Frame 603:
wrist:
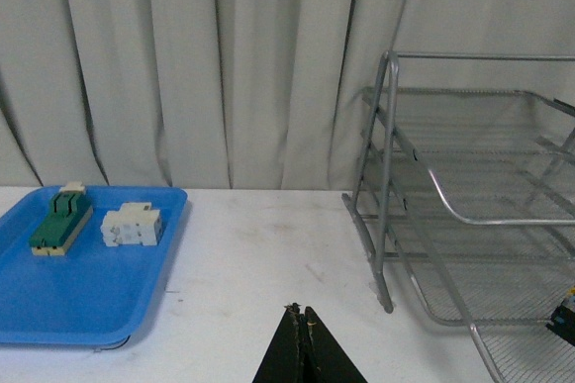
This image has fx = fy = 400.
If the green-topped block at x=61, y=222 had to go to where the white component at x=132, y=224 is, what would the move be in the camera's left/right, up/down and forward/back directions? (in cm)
Right: 11.0 centimetres, then down: 0.3 centimetres, then back: 2.2 centimetres
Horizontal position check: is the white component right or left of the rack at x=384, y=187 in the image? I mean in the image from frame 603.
Left
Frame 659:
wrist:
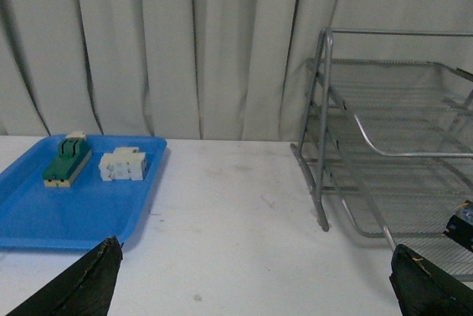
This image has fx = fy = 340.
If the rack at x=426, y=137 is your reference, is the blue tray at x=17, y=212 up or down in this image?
Down
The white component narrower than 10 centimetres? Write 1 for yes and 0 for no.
1
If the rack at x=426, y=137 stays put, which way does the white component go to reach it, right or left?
Right
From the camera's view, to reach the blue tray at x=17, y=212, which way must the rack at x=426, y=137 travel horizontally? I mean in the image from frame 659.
Left
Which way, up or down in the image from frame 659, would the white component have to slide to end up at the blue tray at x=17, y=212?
Down
